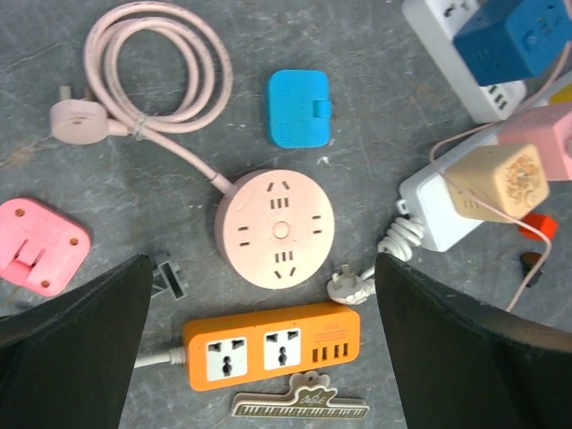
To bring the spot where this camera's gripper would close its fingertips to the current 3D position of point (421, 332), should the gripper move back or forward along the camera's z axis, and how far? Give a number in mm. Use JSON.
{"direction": "back", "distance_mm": 42}

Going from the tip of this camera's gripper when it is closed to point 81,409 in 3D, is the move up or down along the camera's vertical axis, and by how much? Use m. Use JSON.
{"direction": "down", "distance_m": 0.028}

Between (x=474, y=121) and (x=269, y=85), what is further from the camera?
(x=474, y=121)

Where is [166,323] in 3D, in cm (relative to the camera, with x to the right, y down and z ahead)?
(-10.1, 9.2, 32.1)

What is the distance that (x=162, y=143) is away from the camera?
285 millimetres

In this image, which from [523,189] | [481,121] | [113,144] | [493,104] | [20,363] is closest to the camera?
[20,363]

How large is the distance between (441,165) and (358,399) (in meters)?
0.257

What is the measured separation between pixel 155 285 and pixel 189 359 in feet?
0.214

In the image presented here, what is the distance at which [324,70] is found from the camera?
0.354 m

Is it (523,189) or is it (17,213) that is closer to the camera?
(17,213)

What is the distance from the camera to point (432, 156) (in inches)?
15.27

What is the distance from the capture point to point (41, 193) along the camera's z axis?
0.897 ft

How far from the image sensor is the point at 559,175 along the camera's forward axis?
0.373 metres

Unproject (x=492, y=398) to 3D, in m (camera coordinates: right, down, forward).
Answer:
(0.039, 0.035, 0.074)

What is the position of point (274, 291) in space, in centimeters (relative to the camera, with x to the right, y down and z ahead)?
(-1.1, 7.2, 35.8)

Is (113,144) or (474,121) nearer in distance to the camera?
(113,144)

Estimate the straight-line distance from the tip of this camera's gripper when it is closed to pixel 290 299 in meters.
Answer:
0.226

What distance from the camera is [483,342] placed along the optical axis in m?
0.077

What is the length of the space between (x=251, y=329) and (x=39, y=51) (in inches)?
10.33

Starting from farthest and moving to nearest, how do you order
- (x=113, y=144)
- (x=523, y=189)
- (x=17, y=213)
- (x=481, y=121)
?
(x=481, y=121) > (x=523, y=189) > (x=113, y=144) > (x=17, y=213)

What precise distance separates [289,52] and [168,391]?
1.029 feet

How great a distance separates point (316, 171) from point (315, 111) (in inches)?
2.18

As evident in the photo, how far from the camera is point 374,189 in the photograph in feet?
1.280

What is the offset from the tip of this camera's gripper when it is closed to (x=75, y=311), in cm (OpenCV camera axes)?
(-4.0, 0.4, -6.1)

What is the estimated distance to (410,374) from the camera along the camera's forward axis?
0.114 m

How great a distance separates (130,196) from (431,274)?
323mm

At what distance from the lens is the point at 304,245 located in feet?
1.089
